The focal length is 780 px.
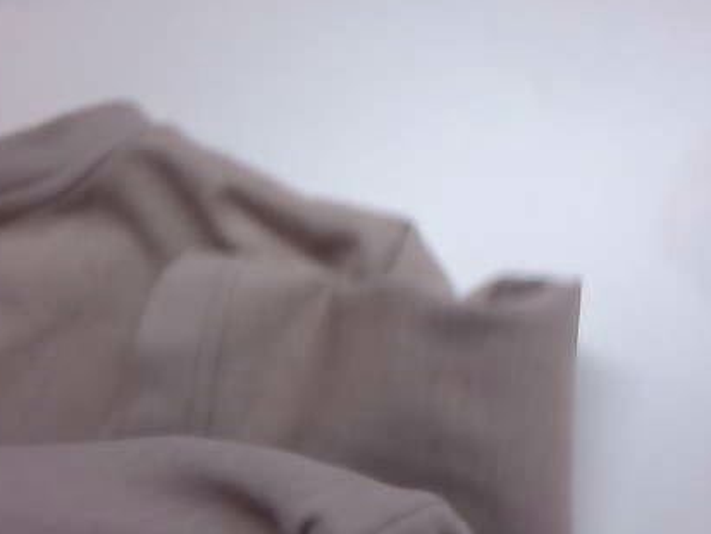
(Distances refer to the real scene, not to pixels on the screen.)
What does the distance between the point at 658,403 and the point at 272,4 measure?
0.19 metres

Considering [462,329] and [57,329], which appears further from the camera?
[57,329]

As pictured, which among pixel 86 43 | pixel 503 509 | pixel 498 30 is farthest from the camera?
pixel 86 43

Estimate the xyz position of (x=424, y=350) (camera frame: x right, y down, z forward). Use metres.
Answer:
(0.019, 0.023, 0.213)

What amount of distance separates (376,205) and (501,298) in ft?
0.18

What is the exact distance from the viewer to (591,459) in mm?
204

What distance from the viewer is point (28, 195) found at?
286 millimetres

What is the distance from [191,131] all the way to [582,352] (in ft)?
0.52

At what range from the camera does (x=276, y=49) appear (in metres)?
0.28

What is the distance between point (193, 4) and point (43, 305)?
0.415 feet

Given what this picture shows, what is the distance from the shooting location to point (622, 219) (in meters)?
0.22

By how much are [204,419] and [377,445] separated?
0.183 feet

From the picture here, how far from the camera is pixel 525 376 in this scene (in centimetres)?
20.2

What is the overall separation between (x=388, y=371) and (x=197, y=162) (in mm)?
101

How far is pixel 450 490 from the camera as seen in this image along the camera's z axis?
0.20 m

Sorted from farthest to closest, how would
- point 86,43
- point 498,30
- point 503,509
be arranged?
point 86,43
point 498,30
point 503,509

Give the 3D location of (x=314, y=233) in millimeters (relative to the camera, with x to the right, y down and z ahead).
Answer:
(-13, -11, 246)

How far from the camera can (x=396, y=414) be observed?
211mm

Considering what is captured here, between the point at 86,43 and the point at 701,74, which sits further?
the point at 86,43

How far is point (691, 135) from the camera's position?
21.9 cm

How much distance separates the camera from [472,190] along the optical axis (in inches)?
9.40

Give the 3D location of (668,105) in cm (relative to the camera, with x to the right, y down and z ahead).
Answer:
(9.2, -4.7, 22.5)

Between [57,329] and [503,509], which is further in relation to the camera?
[57,329]
